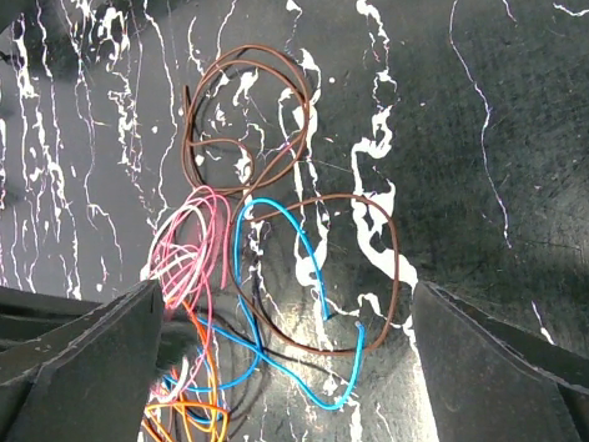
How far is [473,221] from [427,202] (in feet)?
0.070

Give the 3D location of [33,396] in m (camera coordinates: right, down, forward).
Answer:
(-0.040, 0.027, 0.074)

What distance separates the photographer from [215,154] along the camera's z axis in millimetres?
289

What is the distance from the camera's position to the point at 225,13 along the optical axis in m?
0.286

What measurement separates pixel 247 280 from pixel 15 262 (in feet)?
0.917

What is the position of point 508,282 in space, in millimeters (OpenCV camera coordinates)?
(85, 24, 192)

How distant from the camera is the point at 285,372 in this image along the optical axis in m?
0.256

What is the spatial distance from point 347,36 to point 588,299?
6.11 inches

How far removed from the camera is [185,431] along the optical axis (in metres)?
0.302

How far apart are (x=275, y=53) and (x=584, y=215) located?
0.168 m

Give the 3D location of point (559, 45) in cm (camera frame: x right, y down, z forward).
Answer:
(9.9, -6.6, 18.3)

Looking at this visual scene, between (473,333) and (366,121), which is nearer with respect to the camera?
(473,333)

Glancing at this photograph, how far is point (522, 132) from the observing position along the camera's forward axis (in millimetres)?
191

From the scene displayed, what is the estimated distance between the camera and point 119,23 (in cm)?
34.9

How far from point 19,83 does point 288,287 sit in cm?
34.4

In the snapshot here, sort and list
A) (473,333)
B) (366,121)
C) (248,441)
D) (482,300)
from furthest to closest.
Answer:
1. (248,441)
2. (366,121)
3. (482,300)
4. (473,333)

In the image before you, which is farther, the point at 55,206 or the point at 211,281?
the point at 55,206

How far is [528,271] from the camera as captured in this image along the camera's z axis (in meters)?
0.188

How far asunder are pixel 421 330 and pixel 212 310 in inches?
6.80

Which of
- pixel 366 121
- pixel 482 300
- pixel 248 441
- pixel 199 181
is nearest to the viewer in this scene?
pixel 482 300

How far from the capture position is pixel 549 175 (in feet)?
0.606

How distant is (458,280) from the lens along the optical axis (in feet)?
0.669
